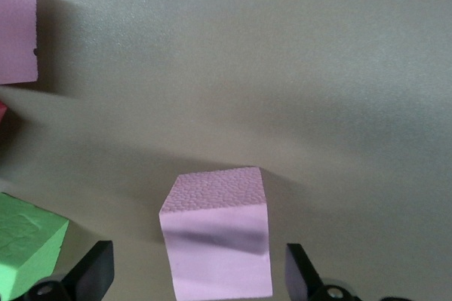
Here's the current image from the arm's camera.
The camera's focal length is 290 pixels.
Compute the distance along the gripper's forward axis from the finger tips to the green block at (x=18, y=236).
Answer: about 3.9 centimeters
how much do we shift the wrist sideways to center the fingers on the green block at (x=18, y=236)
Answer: left: 13.0 centimeters
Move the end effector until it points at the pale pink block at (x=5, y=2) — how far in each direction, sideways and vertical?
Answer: left: 11.3 centimeters, up: 14.5 centimeters
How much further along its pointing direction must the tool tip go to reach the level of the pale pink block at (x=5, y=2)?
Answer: about 1.6 centimeters
